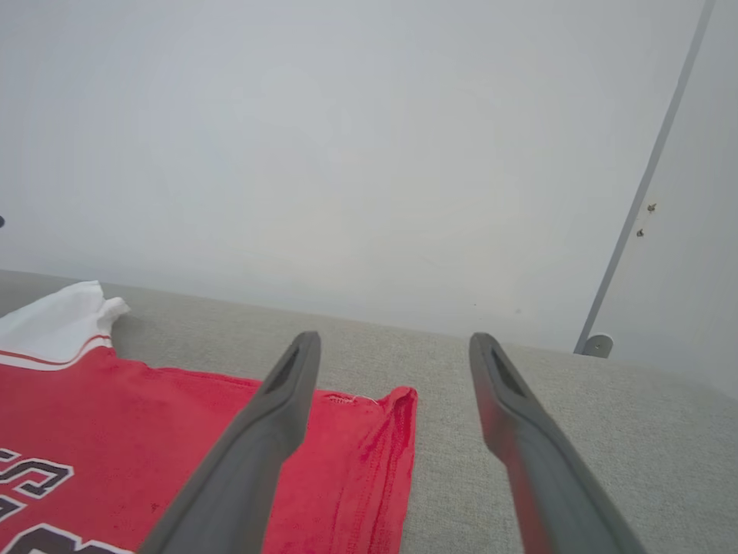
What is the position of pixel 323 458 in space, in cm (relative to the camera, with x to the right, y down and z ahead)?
(-3.1, 12.5, 26.3)

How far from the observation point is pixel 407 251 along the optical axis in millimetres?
548

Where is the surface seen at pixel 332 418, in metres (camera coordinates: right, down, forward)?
(-0.027, 0.108, 0.290)

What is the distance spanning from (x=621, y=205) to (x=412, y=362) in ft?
1.13

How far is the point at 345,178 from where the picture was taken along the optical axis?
51.8 cm

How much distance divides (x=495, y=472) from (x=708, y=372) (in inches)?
23.38

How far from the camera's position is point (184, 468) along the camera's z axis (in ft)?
0.82

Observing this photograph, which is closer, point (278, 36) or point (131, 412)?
point (131, 412)

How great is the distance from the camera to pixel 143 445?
266 mm

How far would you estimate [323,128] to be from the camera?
1.617ft

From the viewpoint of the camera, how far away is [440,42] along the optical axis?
416 mm

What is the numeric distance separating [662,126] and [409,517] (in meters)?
0.49

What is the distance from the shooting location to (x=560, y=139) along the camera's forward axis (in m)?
0.45

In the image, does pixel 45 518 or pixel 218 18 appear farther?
pixel 218 18

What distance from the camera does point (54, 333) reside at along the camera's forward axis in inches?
14.65

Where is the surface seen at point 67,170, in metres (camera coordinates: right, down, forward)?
(-0.465, -0.164, 0.597)

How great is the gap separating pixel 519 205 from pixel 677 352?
40.2 centimetres

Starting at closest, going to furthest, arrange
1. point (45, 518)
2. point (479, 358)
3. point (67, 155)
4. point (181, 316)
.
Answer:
point (479, 358)
point (45, 518)
point (181, 316)
point (67, 155)

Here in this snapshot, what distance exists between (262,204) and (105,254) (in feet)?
1.02

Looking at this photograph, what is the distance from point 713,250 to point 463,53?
0.46 meters

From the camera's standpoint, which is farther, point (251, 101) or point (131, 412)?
point (251, 101)

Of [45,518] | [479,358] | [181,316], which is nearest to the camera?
[479,358]

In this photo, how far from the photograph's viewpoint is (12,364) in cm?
33.2
